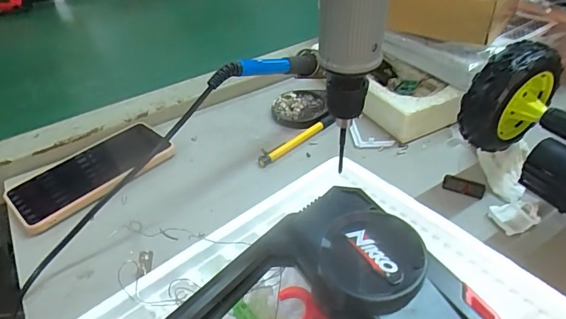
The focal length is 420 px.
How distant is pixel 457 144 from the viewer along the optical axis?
0.460 meters

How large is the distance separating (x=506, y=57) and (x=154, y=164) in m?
0.349

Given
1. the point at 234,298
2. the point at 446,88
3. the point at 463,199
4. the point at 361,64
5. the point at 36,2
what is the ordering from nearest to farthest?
1. the point at 361,64
2. the point at 234,298
3. the point at 463,199
4. the point at 446,88
5. the point at 36,2

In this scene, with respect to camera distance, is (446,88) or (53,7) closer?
(446,88)

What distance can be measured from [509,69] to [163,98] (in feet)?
1.262

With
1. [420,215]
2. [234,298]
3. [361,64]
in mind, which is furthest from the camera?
[420,215]

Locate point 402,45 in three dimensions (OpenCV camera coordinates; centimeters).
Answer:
(14.0, -13.3, 48.7)

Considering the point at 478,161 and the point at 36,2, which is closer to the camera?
the point at 478,161

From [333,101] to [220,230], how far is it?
0.150 metres

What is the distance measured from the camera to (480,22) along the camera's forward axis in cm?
44.2

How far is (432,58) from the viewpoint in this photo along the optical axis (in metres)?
0.482

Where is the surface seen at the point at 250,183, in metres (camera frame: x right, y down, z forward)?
(-0.034, 0.025, 0.430)

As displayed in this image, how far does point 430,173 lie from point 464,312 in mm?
238

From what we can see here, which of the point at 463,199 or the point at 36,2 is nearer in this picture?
the point at 463,199

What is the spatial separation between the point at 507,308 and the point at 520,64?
0.183 metres

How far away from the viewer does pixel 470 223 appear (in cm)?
37.7

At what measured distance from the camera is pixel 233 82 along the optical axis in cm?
55.1

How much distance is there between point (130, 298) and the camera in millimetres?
291

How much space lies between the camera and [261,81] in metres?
0.566

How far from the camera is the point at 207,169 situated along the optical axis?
0.452 meters

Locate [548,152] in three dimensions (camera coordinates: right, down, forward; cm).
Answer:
(19.6, -0.5, 30.7)

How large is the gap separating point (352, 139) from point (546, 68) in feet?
0.638

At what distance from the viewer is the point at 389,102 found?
460 millimetres
